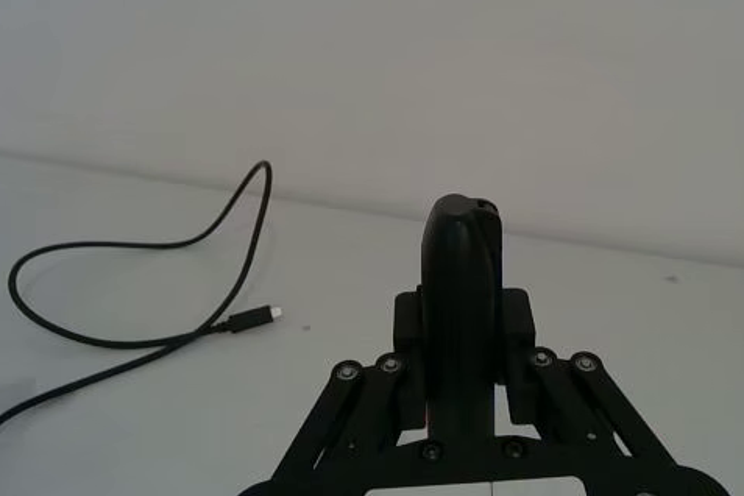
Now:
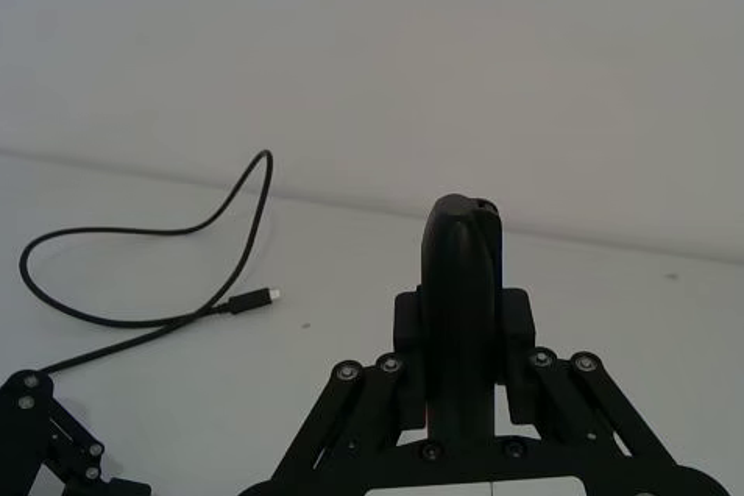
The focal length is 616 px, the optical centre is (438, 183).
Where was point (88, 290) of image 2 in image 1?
[83, 310]
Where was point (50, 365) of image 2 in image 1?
[44, 393]
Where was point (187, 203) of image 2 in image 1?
[183, 216]
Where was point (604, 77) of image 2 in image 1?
[605, 77]
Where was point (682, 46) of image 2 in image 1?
[684, 44]
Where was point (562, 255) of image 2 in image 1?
[566, 260]
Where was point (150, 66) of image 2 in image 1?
[141, 77]
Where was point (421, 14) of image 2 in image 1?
[417, 18]
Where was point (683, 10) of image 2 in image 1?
[684, 7]
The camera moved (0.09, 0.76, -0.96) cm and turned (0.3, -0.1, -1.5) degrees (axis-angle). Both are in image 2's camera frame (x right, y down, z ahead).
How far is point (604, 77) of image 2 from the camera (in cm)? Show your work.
In image 1: (605, 77)
Lens distortion: small
Corrected for the turn = (605, 77) rotated by (-0.3, 0.1, 1.5) degrees = (609, 85)
Parallax in y = 85 - 77 = 8 px, too small to triangulate
Estimated depth ≈ 48.3 cm
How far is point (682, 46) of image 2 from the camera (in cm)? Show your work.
In image 1: (684, 44)
Lens distortion: small
Corrected for the turn = (684, 44) rotated by (-0.3, 0.1, 1.5) degrees = (688, 54)
Parallax in y = 54 - 46 = 8 px, too small to triangulate
Estimated depth ≈ 46.1 cm
